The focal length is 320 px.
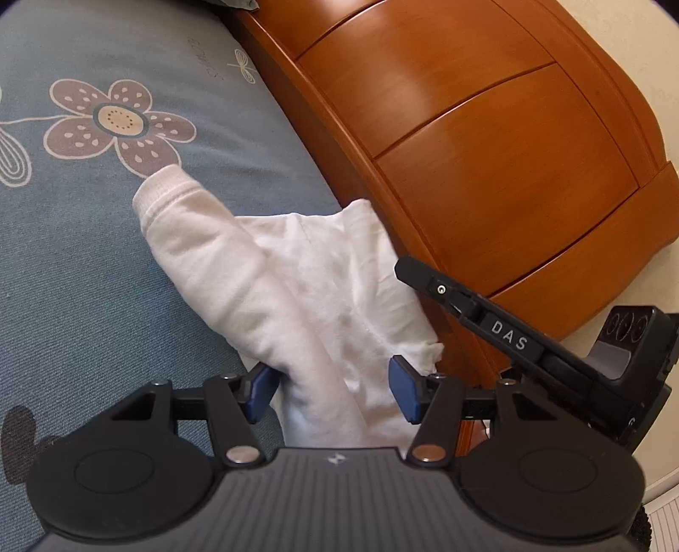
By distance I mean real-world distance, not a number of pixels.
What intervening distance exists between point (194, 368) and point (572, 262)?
0.482 m

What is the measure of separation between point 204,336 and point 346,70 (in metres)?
0.487

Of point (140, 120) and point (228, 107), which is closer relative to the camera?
point (140, 120)

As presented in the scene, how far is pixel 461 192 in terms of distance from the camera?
41.6 centimetres

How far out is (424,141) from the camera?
0.423 metres

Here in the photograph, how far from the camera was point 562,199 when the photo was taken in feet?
1.199

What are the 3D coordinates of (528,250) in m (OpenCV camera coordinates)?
(0.275, -0.052, 0.391)

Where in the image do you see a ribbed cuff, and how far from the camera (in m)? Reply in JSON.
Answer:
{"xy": [163, 191], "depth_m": 0.132}

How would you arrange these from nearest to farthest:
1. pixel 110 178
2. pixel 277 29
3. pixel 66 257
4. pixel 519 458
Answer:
pixel 519 458, pixel 66 257, pixel 110 178, pixel 277 29

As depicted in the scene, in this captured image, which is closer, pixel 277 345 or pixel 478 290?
pixel 277 345

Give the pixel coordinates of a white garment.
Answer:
[305,288]

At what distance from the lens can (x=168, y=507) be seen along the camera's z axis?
1.64 inches

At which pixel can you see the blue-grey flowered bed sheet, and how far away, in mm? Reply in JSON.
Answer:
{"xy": [85, 276], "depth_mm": 136}

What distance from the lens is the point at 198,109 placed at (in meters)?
0.294

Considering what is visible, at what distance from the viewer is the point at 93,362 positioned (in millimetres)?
121

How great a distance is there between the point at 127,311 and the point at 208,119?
25.3 cm

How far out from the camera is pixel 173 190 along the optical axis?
133 mm

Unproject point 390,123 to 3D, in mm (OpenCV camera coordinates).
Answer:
(84, -251, 437)

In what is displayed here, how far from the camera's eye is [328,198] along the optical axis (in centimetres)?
43.1

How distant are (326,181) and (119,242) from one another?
0.369m
